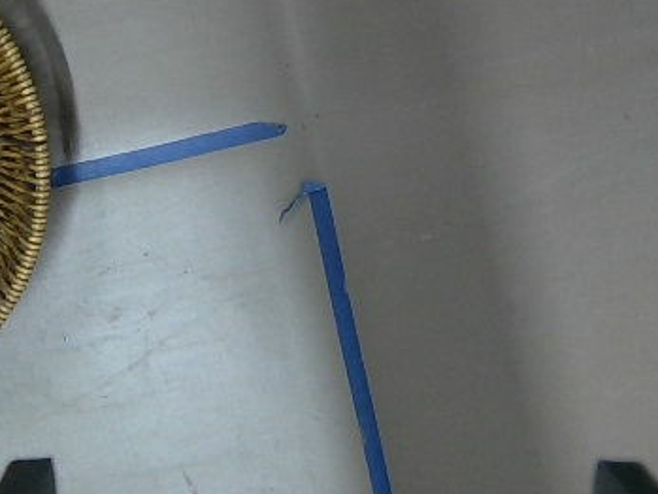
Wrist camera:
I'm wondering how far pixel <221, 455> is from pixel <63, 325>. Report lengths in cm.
11 centimetres

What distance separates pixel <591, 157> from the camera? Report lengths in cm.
47 centimetres

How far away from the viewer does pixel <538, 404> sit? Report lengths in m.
0.50 metres

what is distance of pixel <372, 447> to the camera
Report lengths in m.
0.50 metres

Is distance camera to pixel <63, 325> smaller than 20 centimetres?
no

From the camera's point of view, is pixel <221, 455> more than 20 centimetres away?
yes

